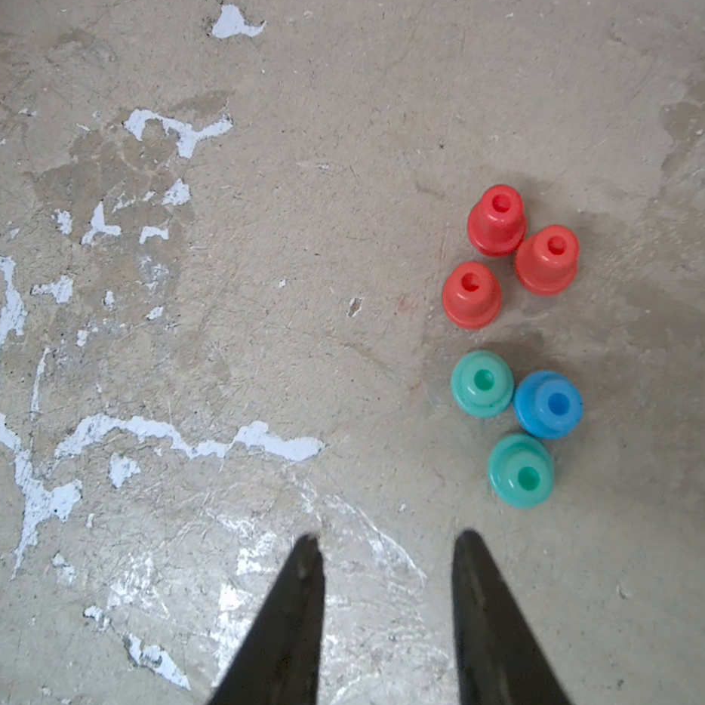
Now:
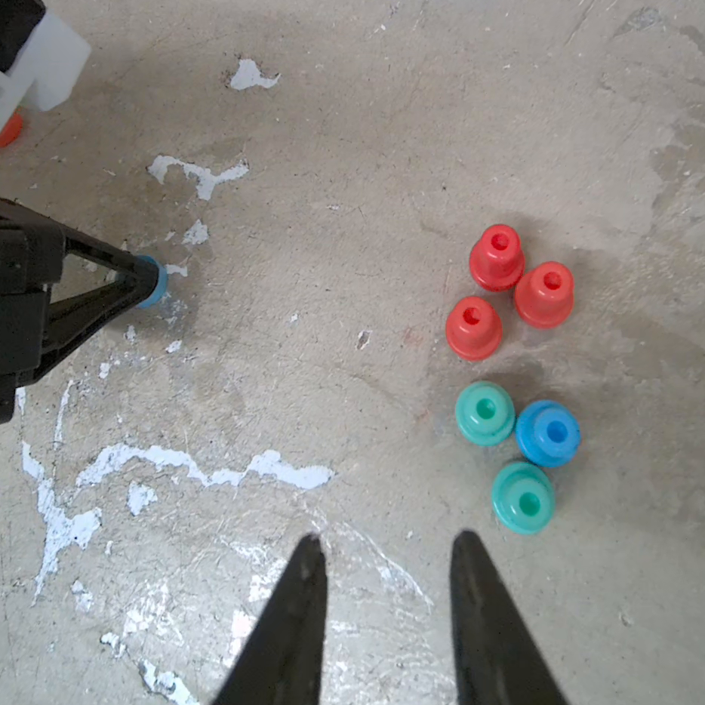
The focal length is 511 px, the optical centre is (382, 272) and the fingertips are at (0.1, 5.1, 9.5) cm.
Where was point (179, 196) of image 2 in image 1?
[158, 154]
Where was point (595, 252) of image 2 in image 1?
[601, 215]
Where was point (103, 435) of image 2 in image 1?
[81, 406]
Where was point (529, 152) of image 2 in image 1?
[532, 109]
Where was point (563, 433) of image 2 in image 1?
[565, 406]
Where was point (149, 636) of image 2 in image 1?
[133, 610]
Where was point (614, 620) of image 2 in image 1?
[612, 594]
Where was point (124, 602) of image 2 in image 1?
[107, 576]
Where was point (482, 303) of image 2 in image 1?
[481, 268]
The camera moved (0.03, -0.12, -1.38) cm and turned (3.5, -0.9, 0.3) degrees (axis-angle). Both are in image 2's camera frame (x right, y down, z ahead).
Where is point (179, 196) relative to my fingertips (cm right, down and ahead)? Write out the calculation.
In image 1: (158, 154)
Lens distortion: small
Corrected for the turn = (158, 154) rotated by (-3.5, 0.9, -0.3) degrees = (170, 188)
Shift in x = 170 - 179 = -9 px, too small to triangulate
Depth ~ 29.3 cm
Right of the camera ~ -11.7 cm
Down from the camera ~ -4.1 cm
Offset = (right, down, depth) - fingertips = (-11.7, -4.1, 29.3) - (0.1, 5.1, 9.5) = (-11.8, -9.2, 19.8) cm
Between the fingers? no
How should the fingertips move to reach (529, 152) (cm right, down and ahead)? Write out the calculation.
In image 1: (532, 109)
Lens distortion: small, but non-square pixels can throw off triangulation
Depth ~ 27.0 cm
Right of the camera ~ 7.8 cm
Down from the camera ~ -5.9 cm
Offset = (right, down, depth) - fingertips = (7.8, -5.9, 27.0) - (0.1, 5.1, 9.5) = (7.7, -11.0, 17.5) cm
Between the fingers? no
